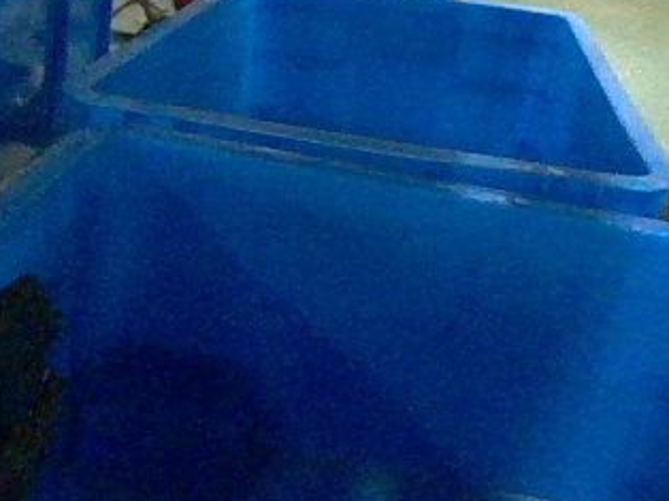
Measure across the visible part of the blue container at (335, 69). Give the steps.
True size ≈ 31.8 cm
Opposite edges: (144, 38), (642, 121)
Size in the image = √((642 − 144)² + (121 − 38)²) = 505 px
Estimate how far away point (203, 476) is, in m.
0.409
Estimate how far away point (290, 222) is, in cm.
41.1
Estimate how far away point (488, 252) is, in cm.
40.2
